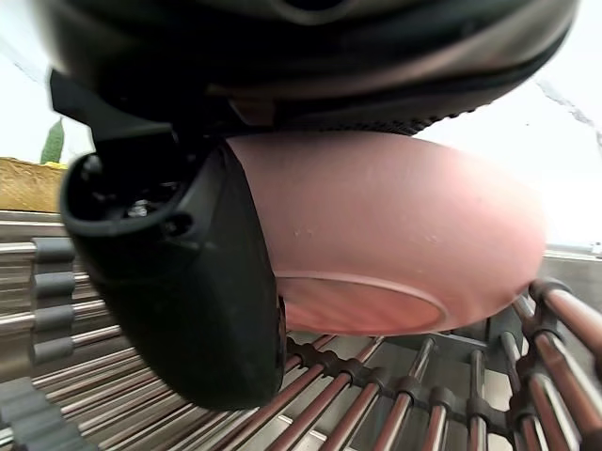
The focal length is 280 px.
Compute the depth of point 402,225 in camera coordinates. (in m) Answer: 0.083
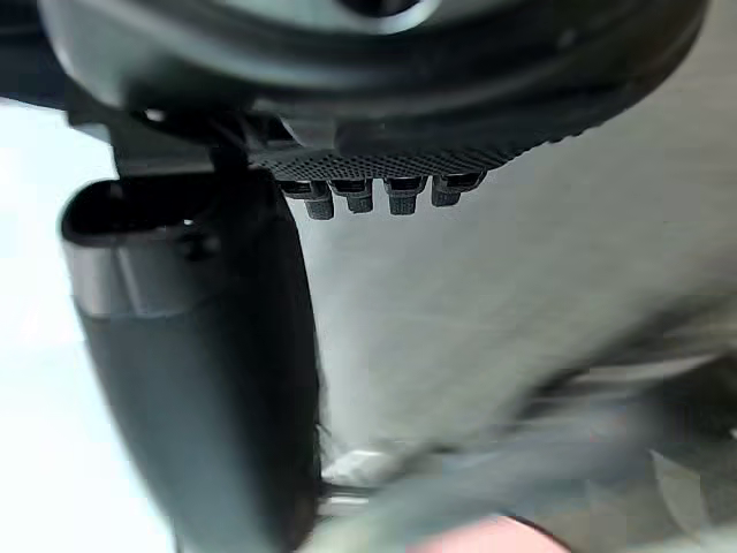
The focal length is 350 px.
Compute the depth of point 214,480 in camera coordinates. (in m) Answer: 0.060
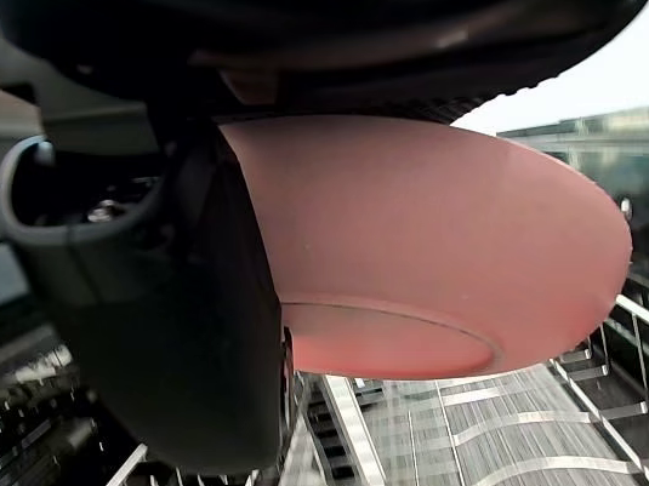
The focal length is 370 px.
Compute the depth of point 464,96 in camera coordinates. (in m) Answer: 0.063
